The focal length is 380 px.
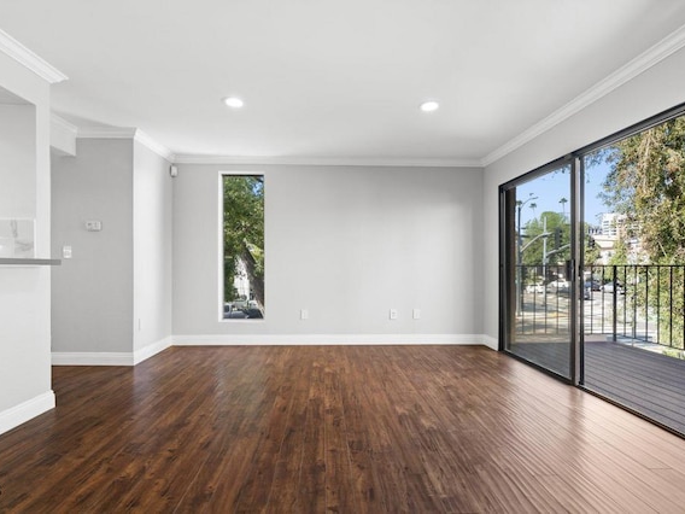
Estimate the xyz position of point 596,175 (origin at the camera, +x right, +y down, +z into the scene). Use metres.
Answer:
(2.32, -0.75, 3.51)

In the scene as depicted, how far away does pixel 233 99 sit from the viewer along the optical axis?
3266 millimetres

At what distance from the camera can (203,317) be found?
16.5ft

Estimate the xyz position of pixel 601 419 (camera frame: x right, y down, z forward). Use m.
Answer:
(1.83, 1.15, 2.72)

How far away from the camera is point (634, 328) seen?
451 cm

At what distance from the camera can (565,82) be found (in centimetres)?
300

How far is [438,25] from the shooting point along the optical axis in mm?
2281

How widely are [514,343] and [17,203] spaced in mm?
5094

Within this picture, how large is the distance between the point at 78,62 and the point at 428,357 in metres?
4.29

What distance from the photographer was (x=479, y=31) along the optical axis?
2.35 m

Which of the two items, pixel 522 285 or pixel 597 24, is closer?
pixel 597 24

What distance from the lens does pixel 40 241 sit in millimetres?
2685

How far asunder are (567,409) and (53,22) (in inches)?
171

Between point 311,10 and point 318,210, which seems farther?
point 318,210

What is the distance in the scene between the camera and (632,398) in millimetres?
3171

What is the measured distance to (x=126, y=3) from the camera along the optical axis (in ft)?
6.72

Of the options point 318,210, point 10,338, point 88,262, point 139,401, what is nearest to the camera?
point 10,338

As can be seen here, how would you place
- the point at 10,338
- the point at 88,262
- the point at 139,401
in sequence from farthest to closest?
the point at 88,262 > the point at 139,401 > the point at 10,338

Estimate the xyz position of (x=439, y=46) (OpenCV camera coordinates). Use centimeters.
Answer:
(64, -139, 250)

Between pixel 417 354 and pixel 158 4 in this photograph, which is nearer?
pixel 158 4

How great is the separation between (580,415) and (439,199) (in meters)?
3.19

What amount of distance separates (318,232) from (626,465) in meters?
3.89

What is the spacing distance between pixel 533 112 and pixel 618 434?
2.76 m
